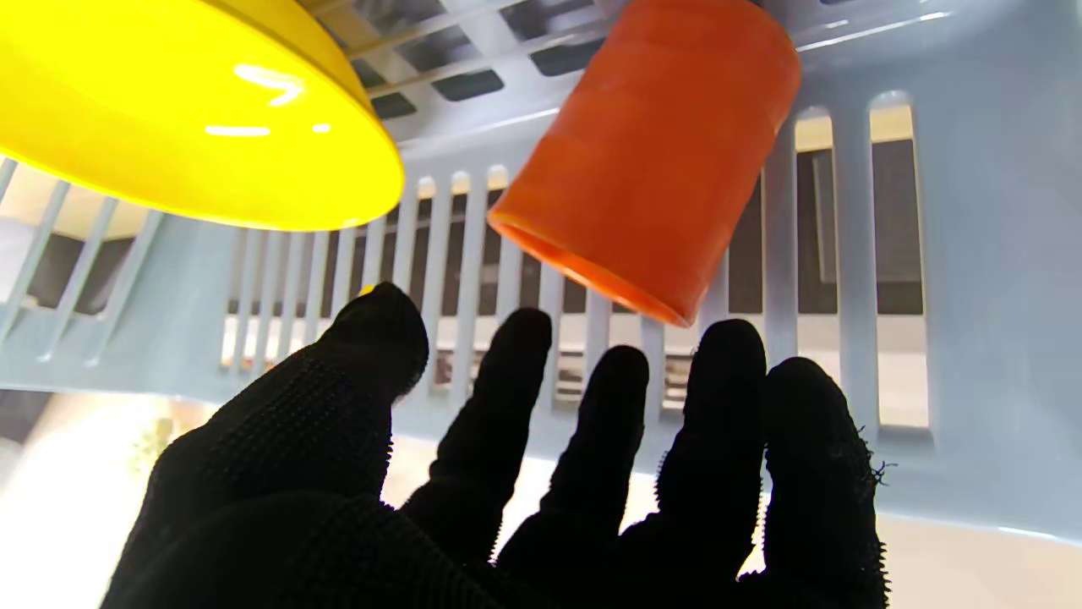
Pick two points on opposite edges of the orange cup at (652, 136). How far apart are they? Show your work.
Physical span ≈ 5.7 cm
Edges: (570, 94), (752, 187)
Span in pixels = sqrt((752 - 570)^2 + (187 - 94)^2) = 204 px
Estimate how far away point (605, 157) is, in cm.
11.8
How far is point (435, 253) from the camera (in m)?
0.219
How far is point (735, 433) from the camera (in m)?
0.107
